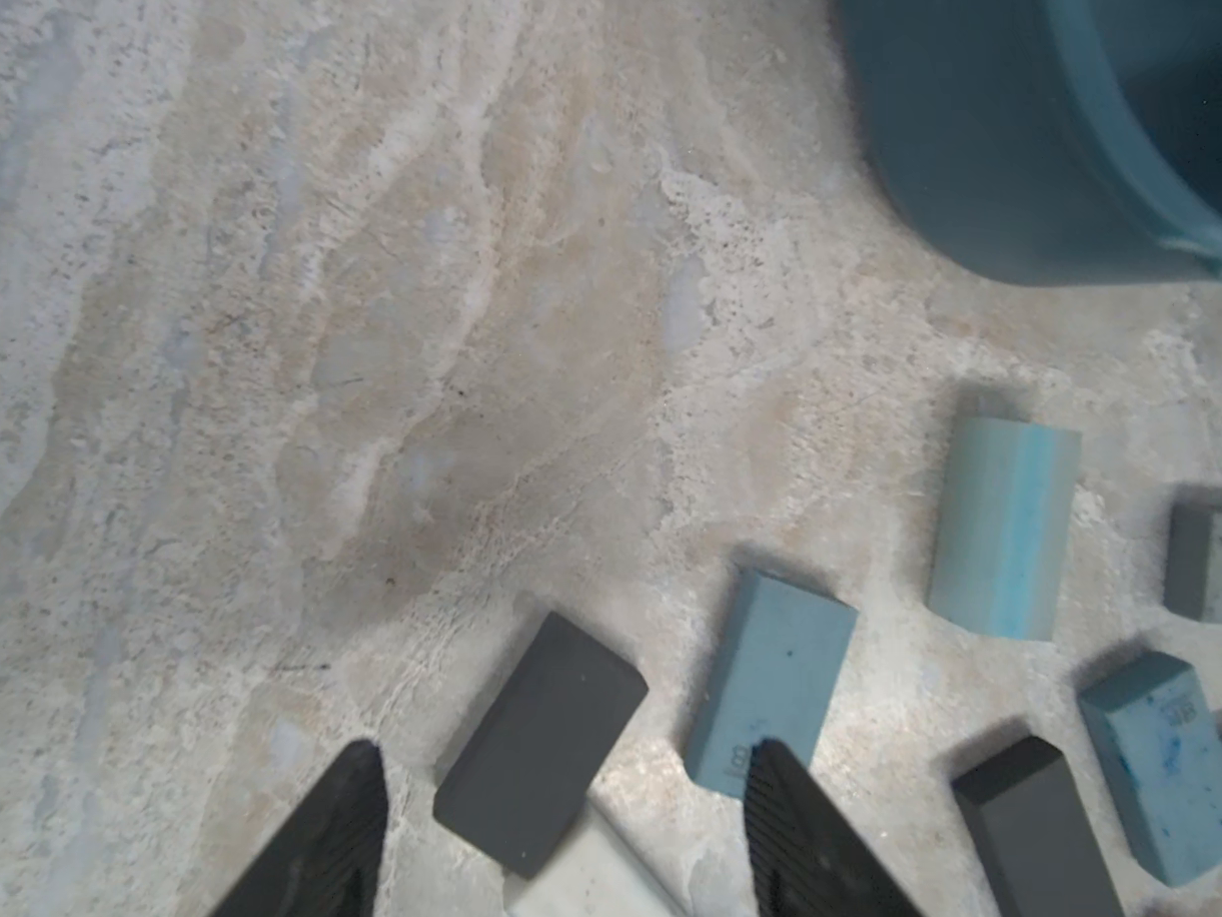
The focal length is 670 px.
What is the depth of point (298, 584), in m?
0.14
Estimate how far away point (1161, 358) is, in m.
0.17
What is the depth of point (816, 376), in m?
0.15
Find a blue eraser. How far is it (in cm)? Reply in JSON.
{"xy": [787, 631], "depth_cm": 14.3}
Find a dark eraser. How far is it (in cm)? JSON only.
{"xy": [566, 702], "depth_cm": 13.9}
